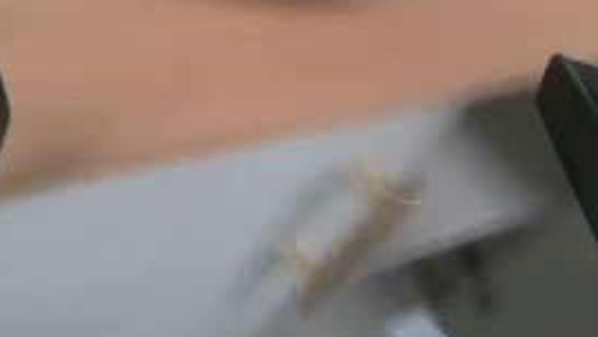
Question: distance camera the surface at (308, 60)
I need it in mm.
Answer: around 208 millimetres

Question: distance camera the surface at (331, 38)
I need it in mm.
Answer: around 218 millimetres

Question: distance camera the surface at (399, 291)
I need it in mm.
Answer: around 942 millimetres

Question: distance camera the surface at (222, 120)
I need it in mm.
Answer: around 183 millimetres

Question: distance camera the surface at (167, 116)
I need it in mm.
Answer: around 177 millimetres

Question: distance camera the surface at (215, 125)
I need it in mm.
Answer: around 182 millimetres

